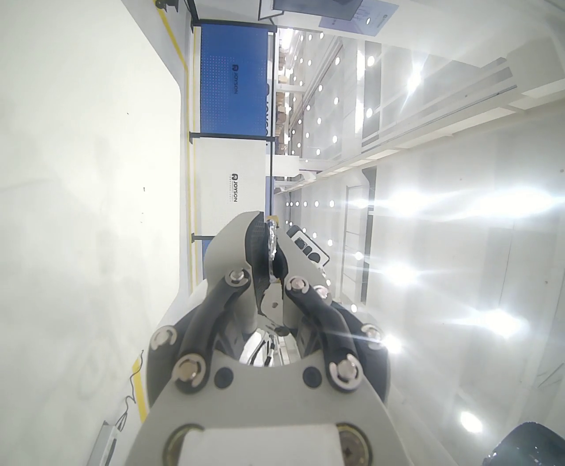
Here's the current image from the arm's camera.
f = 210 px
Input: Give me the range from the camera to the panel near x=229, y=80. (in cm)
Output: 282
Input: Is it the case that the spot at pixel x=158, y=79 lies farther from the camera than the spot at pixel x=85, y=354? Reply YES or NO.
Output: YES.
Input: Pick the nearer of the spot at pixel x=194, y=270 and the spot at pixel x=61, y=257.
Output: spot at pixel x=61, y=257
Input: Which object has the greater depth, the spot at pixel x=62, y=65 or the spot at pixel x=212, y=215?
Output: spot at pixel x=212, y=215
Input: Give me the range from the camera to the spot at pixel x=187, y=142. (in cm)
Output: 290
